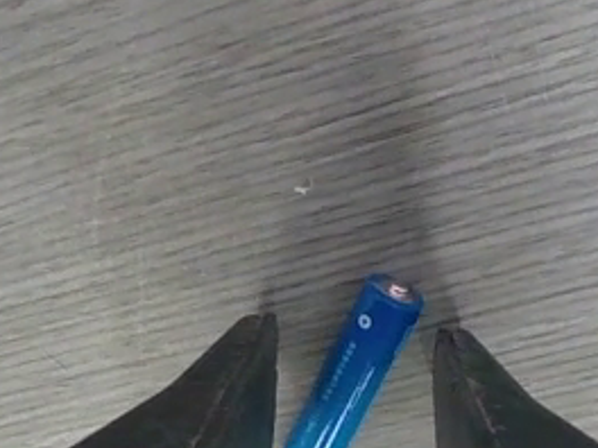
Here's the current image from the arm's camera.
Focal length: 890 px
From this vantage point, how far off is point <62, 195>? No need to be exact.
As far as I can tell, point <62, 195> is 15 centimeters from the camera.
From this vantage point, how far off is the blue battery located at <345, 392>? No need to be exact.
As far as I can tell, the blue battery located at <345, 392> is 15 centimeters from the camera.
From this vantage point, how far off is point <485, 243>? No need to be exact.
As far as I can tell, point <485, 243> is 14 centimeters from the camera.
